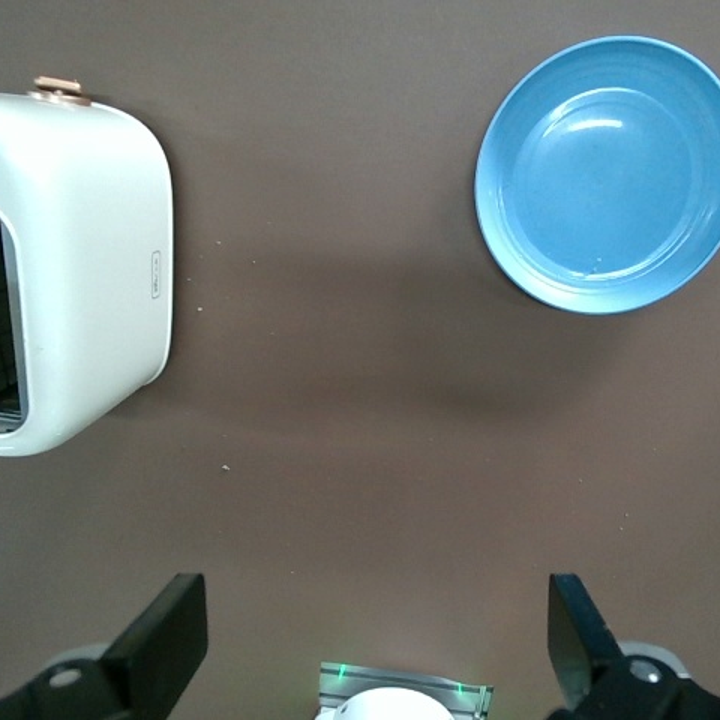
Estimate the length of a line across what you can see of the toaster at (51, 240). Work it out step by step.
Physical size ≈ 25.7 cm
Edge pixels: (51, 78), (51, 447)
Apparent size = 447 − 78 = 369 px
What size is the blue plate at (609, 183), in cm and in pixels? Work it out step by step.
Physical size ≈ 19.7 cm
Edge pixels: (519, 83), (701, 266)
Apparent size = √((701 − 519)² + (266 − 83)²) = 258 px
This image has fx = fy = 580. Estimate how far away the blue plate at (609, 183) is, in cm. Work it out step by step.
Depth = focal length × physical size ÷ apparent size = 580 × 19.7 ÷ 258 = 44.3 cm
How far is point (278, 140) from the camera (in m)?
0.46
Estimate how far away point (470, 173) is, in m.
0.46
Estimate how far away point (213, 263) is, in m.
0.49
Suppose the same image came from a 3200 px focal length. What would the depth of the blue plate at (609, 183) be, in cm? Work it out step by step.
Depth = focal length × physical size ÷ apparent size = 3200 × 19.7 ÷ 258 = 244.3 cm
